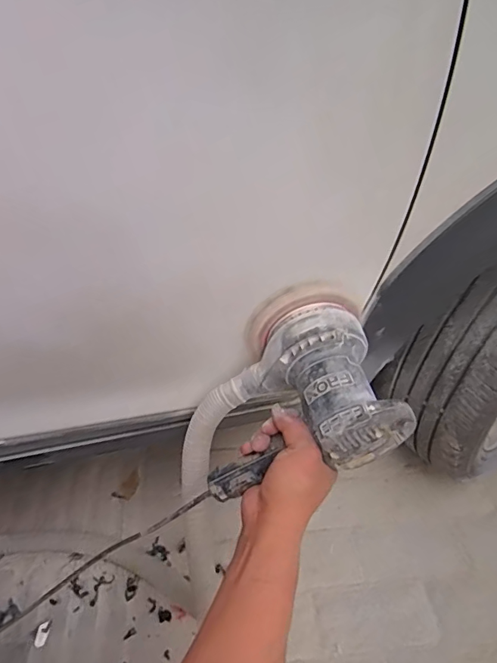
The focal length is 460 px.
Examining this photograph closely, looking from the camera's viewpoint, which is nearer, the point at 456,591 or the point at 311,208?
the point at 311,208

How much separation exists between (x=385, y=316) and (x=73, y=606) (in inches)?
27.23

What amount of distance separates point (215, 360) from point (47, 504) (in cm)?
56.1

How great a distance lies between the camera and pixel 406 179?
0.488 metres

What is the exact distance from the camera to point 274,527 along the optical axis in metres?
0.423

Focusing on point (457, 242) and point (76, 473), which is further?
point (76, 473)

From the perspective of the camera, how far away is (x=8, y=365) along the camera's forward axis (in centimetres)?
50.5

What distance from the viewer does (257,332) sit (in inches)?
21.17

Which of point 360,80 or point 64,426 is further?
point 64,426

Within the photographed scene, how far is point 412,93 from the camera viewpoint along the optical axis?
1.414ft

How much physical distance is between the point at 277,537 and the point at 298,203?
0.341m

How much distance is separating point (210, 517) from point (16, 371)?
1.610 feet

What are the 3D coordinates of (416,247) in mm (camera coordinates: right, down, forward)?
(187, -93, 513)

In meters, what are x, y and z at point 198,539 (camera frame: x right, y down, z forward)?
(-0.090, 0.376, 0.834)

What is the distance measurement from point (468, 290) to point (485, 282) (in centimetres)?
2.4

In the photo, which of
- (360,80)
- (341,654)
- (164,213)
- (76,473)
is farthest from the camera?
(76,473)

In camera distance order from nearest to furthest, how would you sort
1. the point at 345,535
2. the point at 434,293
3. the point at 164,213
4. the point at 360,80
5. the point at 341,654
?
the point at 360,80
the point at 164,213
the point at 434,293
the point at 341,654
the point at 345,535

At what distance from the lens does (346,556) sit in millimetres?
835

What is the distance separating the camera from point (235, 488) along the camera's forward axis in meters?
0.492

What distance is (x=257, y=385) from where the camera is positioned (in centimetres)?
54.3

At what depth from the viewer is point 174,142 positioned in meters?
0.428

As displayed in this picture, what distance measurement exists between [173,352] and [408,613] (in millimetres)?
606

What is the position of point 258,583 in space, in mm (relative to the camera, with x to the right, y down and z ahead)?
(8, 212, 389)
